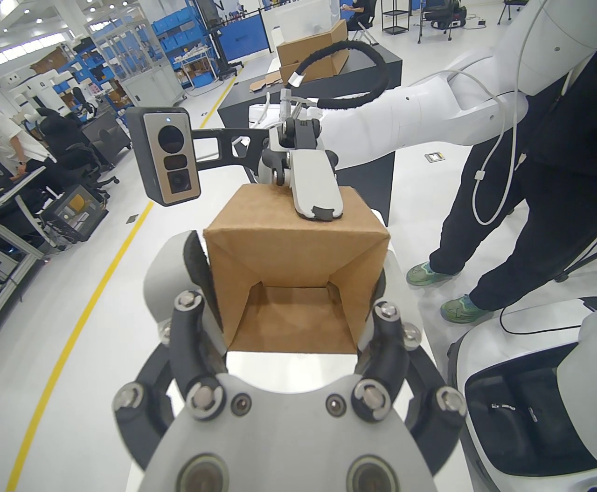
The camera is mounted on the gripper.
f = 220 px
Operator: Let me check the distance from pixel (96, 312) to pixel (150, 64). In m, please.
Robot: The distance is about 5.09 meters.
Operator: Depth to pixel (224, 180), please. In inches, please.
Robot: Maybe 91 inches.
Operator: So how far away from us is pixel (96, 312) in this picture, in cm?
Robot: Depth: 159 centimeters.
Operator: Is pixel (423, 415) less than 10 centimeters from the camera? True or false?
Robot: True
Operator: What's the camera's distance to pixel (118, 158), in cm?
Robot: It's 370 centimeters away.
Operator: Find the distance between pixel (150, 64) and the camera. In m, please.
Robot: I'd say 4.17 meters.
